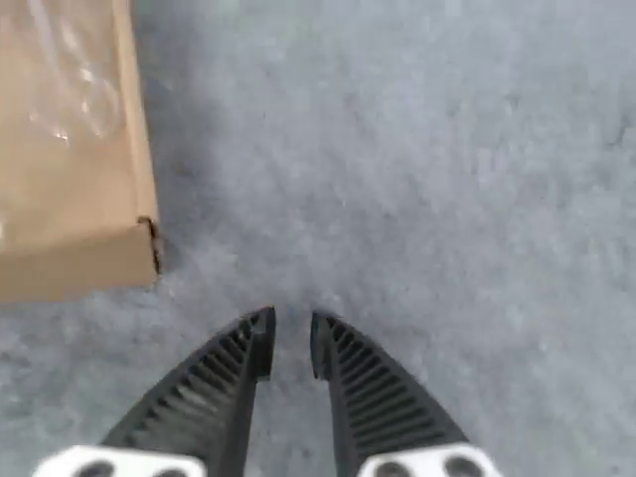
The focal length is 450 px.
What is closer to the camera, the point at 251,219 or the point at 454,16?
the point at 251,219

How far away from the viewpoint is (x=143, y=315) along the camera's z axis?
6.34 inches

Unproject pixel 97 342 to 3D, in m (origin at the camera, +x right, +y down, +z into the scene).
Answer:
(-0.079, 0.035, 0.155)

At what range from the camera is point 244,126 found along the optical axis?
0.652 feet

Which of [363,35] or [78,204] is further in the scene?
[363,35]

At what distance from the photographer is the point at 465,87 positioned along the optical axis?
0.778ft

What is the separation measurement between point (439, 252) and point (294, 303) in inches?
2.72

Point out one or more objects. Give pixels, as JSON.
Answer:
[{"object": "shallow brown cardboard box", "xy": [71, 257]}]

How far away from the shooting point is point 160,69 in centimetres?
20.0

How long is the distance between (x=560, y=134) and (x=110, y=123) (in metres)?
0.220

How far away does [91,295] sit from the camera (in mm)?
160

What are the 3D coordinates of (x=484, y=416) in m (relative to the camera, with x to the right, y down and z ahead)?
(0.062, 0.069, 0.176)

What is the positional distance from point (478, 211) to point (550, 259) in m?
0.040

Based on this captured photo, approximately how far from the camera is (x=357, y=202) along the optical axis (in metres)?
0.197

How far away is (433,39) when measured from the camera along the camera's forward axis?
24.6 centimetres

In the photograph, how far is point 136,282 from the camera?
163 millimetres

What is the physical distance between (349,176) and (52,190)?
0.386ft

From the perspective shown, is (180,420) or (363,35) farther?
(363,35)
